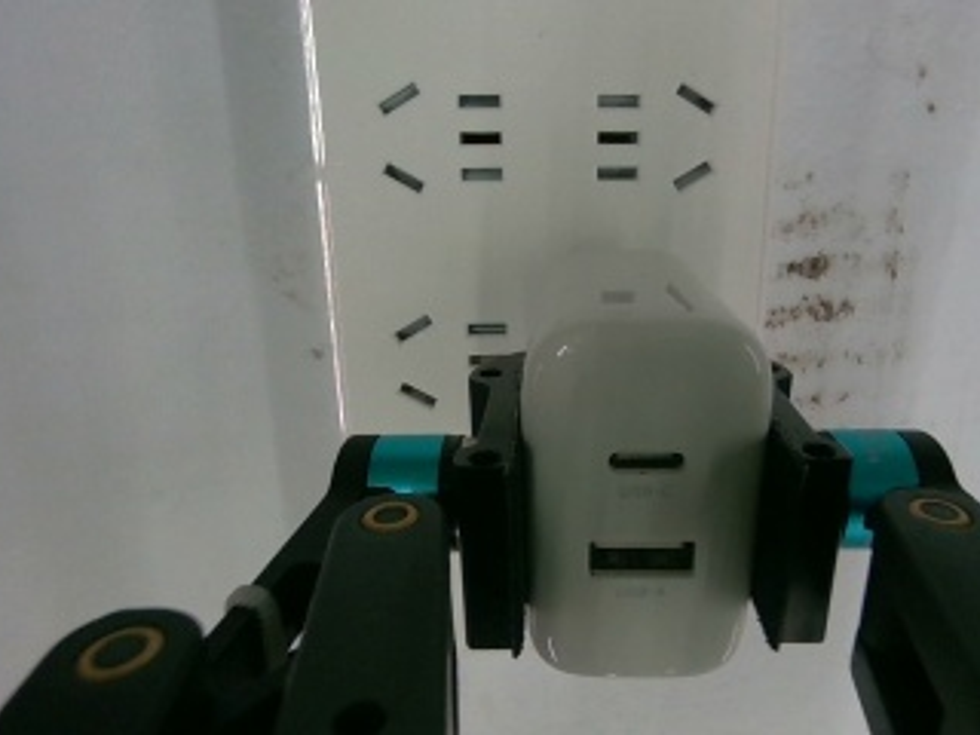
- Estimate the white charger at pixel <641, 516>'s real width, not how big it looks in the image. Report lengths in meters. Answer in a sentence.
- Side to side, the width of the white charger at pixel <641, 516> is about 0.029 meters.
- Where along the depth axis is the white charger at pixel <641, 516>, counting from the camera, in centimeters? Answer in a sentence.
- From the viewpoint of this photo, the white charger at pixel <641, 516> is 8.5 centimeters away.
